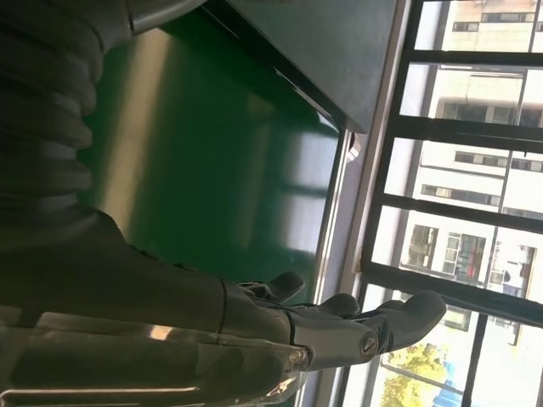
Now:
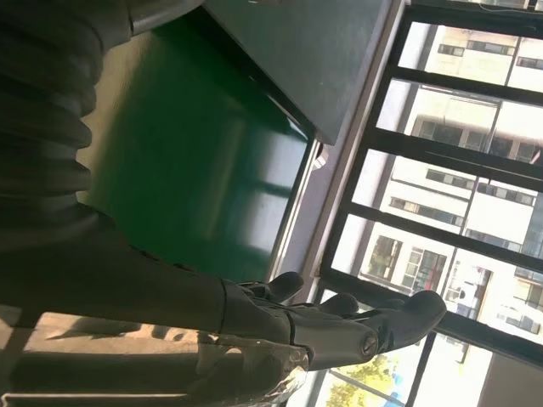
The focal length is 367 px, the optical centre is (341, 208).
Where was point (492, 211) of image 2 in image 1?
[529, 185]
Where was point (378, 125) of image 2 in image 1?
[401, 112]
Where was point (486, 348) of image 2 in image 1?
[542, 327]
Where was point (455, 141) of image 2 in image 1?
[482, 118]
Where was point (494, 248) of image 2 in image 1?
[535, 224]
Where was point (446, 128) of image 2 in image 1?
[470, 107]
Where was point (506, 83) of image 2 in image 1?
[530, 50]
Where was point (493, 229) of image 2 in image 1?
[531, 205]
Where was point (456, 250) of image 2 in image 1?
[497, 230]
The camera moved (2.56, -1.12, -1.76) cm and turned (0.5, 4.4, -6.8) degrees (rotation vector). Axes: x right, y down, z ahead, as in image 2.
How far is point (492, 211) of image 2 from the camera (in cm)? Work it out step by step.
In image 1: (529, 185)
Lens distortion: small
Without the rotation = (529, 185) rotated by (-0.5, -4.4, 6.8) degrees = (496, 209)
Parallax in x = 496 − 492 = 4 px, too small to triangulate
Estimated depth ≈ 261.3 cm
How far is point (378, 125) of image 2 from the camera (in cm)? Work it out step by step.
In image 1: (401, 112)
Lens distortion: small
Without the rotation = (401, 112) rotated by (-0.5, -4.4, 6.8) degrees = (383, 122)
Parallax in x = 383 − 378 = 5 px, too small to triangulate
Estimated depth ≈ 304.7 cm
